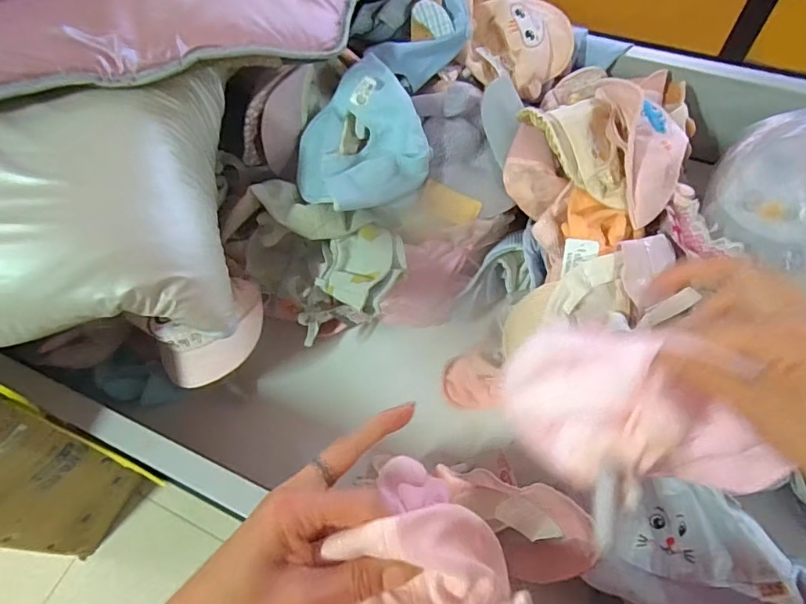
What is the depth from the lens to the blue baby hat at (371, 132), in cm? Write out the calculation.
Edge pixels: (366, 55), (365, 208)
Actual span parallel to the image plane ~ 17.3 cm
Span in the image = sqrt((366 - 365)**2 + (208 - 55)**2) = 153 px
Focal length ~ 500 px
Depth = focal length * actual span / span in the image = 500 * 17.3 / 153 = 56.5 cm
